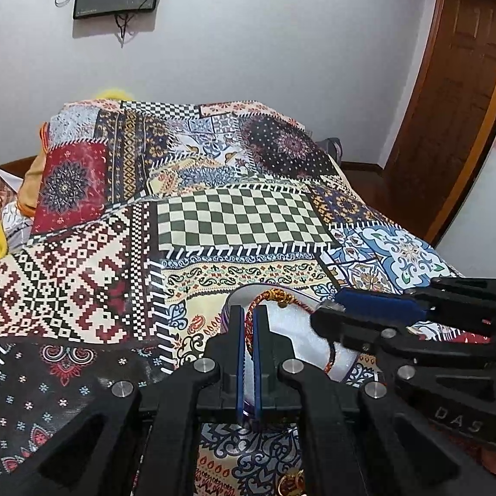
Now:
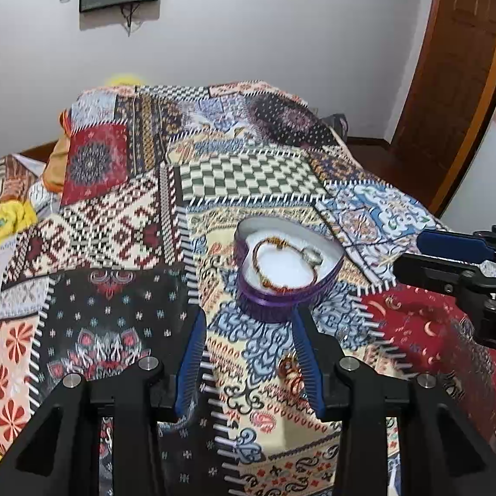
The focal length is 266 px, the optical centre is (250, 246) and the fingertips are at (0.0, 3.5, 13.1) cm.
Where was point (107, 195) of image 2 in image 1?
[68, 239]
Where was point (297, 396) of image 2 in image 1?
out of view
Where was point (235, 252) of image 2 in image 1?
[223, 329]
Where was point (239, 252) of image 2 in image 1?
[228, 328]
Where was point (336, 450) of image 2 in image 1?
out of view
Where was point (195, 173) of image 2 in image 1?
[175, 213]
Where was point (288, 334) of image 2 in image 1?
[291, 445]
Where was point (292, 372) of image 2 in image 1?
[295, 489]
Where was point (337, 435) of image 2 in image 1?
out of view
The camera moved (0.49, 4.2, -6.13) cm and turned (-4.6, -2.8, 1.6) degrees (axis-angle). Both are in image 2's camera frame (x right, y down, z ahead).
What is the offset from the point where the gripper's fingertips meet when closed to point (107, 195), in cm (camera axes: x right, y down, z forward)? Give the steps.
Same point in image 1: (68, 239)
Lens distortion: too large to triangulate
Depth ≈ 28.9 cm
Right of the camera ≈ -17.6 cm
Down from the camera ≈ -6.3 cm
From the fingertips = (right, down, depth) − fingertips = (-17.6, -6.3, 28.9) − (0.0, 3.5, 13.1) = (-17.6, -9.8, 15.8) cm
If I closed now, would that point be between the fingertips? no
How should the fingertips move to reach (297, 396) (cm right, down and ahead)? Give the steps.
Same point in image 1: out of view, so can't triangulate
Depth ≈ 16.0 cm
Right of the camera ≈ 3.2 cm
Down from the camera ≈ 10.3 cm
From the fingertips = (right, down, depth) − fingertips = (3.2, 10.3, 16.0) − (0.0, 3.5, 13.1) = (3.2, 6.8, 2.9) cm
If I closed now, would that point be between the fingertips? no
